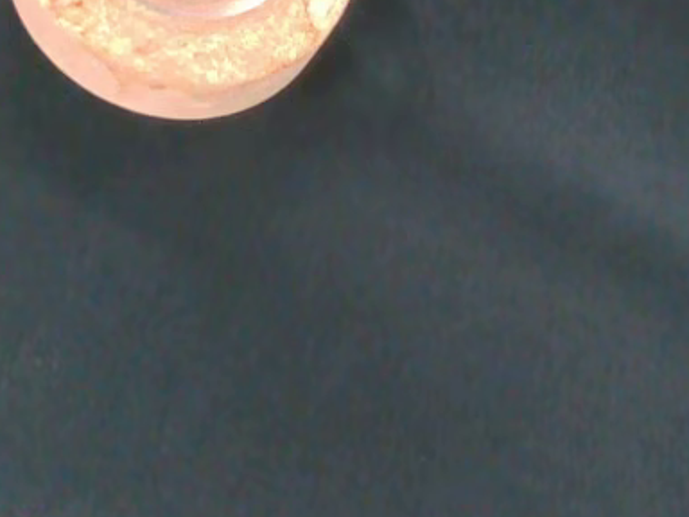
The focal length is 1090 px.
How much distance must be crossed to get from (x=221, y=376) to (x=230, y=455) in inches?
0.73

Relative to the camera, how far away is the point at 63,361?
251mm

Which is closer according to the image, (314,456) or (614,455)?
(314,456)

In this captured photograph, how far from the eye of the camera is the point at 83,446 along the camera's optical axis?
0.821ft

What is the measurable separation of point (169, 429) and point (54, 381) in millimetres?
28

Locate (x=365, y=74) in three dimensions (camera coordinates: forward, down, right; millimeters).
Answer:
(281, -47, 5)

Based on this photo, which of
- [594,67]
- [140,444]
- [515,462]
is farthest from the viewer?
[594,67]

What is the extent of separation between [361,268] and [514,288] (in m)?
0.04

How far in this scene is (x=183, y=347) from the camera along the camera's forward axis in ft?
0.85

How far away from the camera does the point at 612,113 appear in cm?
30.0

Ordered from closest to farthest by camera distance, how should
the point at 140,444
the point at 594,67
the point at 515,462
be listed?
1. the point at 140,444
2. the point at 515,462
3. the point at 594,67

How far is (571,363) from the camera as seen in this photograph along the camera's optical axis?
287mm

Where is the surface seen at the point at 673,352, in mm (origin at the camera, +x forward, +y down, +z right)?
(296, 26, 90)

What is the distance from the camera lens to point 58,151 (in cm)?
25.7

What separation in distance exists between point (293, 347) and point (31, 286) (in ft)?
0.20

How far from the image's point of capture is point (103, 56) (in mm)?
238

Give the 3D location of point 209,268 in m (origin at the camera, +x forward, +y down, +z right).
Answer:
(0.263, 0.002, -0.032)

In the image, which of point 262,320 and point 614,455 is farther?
point 614,455

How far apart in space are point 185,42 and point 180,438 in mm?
90

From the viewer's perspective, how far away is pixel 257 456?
260mm

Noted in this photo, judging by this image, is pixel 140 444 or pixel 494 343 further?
pixel 494 343

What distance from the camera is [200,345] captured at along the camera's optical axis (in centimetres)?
26.0

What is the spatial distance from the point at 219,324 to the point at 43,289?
4.0 cm
